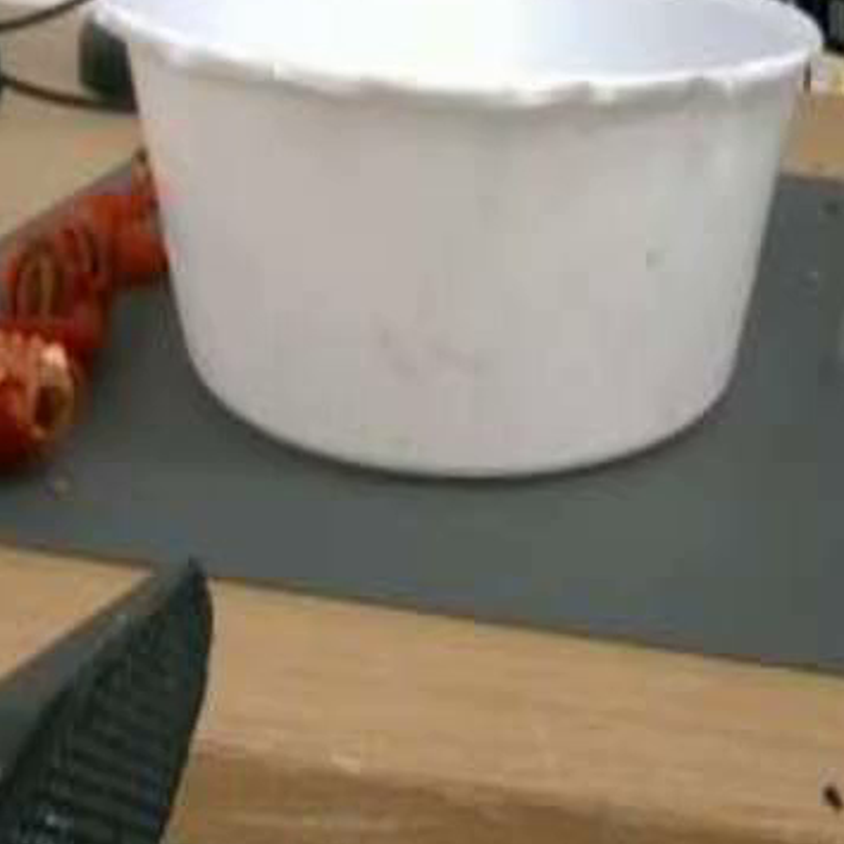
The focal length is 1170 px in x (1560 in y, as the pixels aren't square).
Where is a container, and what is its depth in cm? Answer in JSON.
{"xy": [466, 172], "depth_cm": 28.6}
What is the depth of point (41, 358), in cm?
31.2
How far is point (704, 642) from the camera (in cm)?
27.7
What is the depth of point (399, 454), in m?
0.326
